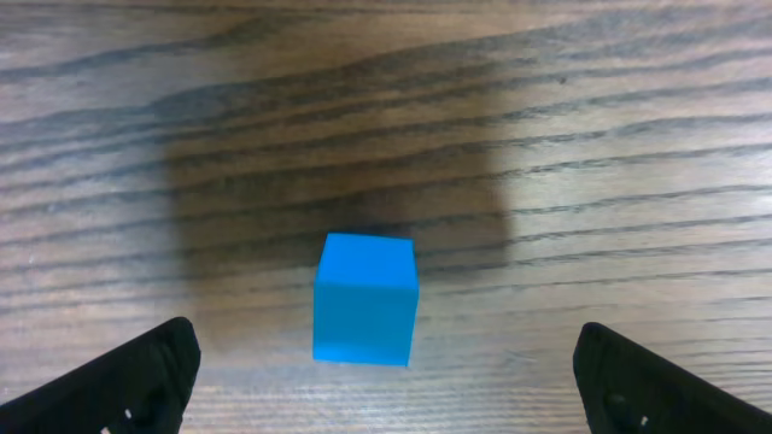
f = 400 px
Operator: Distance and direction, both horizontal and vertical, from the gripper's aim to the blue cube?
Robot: 0.005 m to the left and 0.011 m up.
